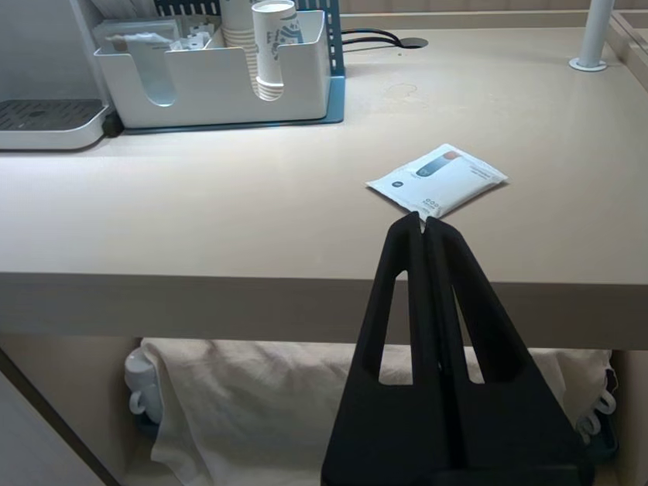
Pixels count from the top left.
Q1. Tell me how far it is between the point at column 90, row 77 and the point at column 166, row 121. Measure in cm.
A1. 12.6 centimetres

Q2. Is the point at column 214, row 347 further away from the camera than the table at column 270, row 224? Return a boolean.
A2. True

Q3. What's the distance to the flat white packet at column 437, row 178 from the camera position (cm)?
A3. 54.5 centimetres

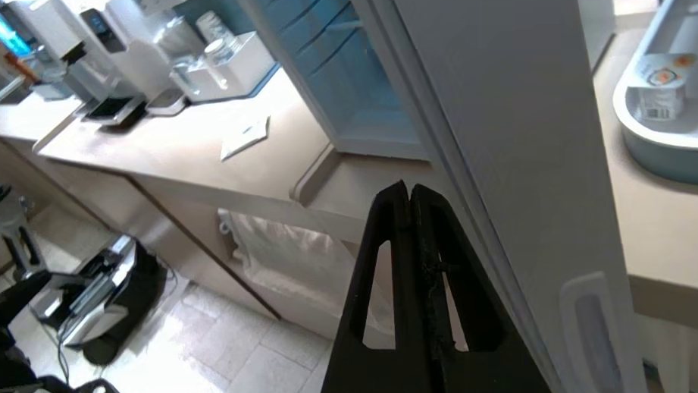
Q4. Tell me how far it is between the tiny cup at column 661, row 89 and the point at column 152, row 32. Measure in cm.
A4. 134.8 centimetres

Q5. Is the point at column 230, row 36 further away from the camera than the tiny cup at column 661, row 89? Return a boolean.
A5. True

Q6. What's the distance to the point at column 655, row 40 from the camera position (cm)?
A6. 65.5 centimetres

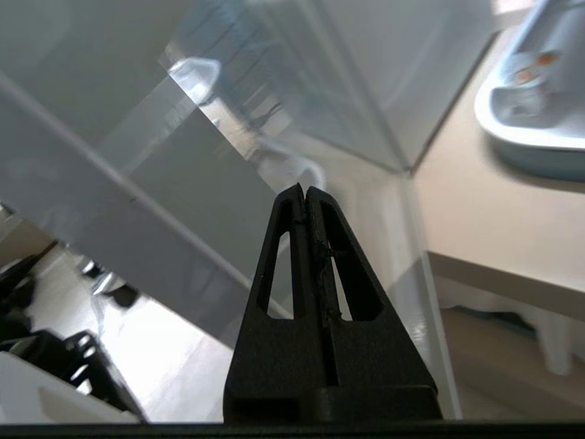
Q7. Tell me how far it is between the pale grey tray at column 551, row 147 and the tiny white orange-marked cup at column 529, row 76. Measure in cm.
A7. 13.0 centimetres

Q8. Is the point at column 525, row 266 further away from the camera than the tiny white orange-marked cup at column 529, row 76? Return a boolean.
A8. False

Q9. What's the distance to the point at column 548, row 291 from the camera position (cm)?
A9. 41.2 centimetres

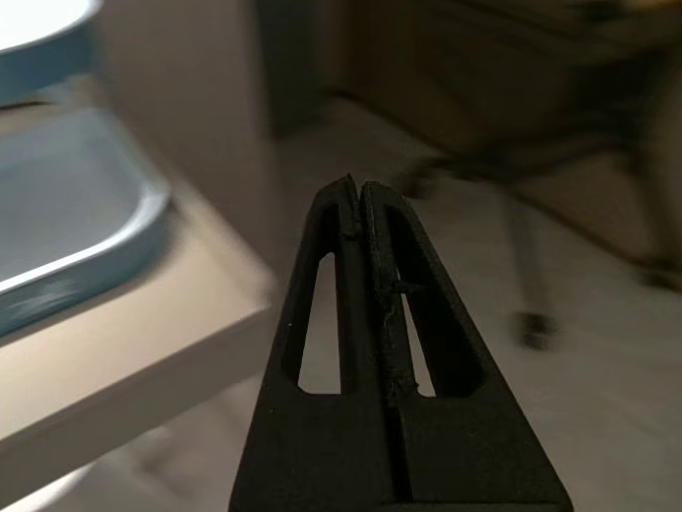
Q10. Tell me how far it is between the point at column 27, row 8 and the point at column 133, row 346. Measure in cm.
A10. 37.6 centimetres

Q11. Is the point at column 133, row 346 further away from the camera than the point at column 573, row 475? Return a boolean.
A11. False

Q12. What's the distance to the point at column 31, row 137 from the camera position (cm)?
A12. 87.4 centimetres

